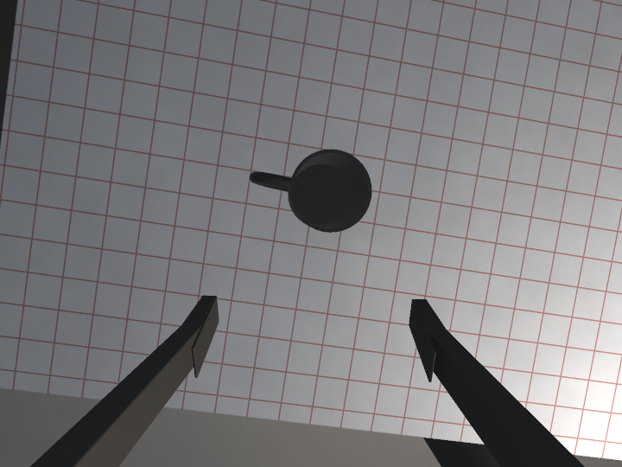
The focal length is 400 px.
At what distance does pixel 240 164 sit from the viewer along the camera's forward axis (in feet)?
1.347

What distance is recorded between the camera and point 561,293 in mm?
444

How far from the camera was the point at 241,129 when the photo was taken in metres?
0.408

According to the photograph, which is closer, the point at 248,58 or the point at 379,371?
the point at 248,58

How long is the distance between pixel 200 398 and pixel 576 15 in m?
0.565

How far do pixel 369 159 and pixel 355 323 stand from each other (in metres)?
0.174

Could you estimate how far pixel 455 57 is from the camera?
42.0 centimetres

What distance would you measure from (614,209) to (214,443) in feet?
3.303

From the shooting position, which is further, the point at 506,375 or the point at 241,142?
the point at 506,375

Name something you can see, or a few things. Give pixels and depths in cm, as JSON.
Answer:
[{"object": "mug", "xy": [324, 189], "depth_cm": 41.4}]

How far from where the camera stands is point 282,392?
428 millimetres

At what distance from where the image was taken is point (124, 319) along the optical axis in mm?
411

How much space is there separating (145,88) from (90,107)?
0.187 ft

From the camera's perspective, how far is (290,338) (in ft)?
1.394

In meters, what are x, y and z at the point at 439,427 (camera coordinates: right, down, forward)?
(0.141, 0.213, 0.443)

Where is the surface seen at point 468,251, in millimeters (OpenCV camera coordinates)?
(169, 19, 433)

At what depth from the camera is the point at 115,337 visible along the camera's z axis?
411mm
